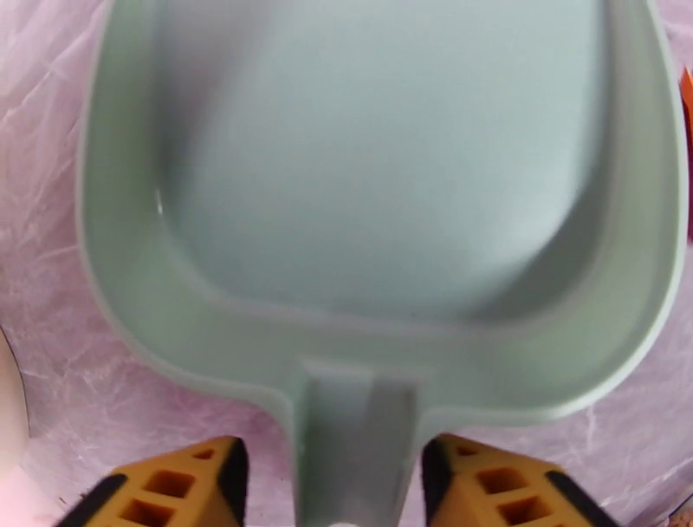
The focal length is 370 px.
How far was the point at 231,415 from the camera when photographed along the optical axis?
117 millimetres

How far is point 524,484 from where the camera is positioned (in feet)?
0.203

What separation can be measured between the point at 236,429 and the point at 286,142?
0.098m

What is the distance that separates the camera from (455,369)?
7.4 centimetres

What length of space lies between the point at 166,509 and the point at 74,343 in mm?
108

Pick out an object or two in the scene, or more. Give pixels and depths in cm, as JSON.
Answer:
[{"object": "mint-green dustpan", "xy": [389, 174], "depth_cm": 8.2}]

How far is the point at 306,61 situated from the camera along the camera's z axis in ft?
0.249

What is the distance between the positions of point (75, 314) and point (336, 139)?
124 millimetres

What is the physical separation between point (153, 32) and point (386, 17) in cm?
6.6

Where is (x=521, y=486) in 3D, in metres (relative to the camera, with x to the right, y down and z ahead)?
(0.042, 0.048, 0.062)

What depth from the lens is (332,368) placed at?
0.074 metres

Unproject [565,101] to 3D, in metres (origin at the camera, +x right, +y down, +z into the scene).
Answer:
(0.055, -0.041, 0.067)

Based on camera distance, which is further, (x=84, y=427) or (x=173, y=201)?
(x=84, y=427)

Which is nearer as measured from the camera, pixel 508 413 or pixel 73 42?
pixel 508 413

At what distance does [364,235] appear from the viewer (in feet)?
0.288

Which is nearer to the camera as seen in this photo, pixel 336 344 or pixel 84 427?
pixel 336 344

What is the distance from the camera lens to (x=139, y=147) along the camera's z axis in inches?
3.28

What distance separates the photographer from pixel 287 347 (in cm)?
8.2
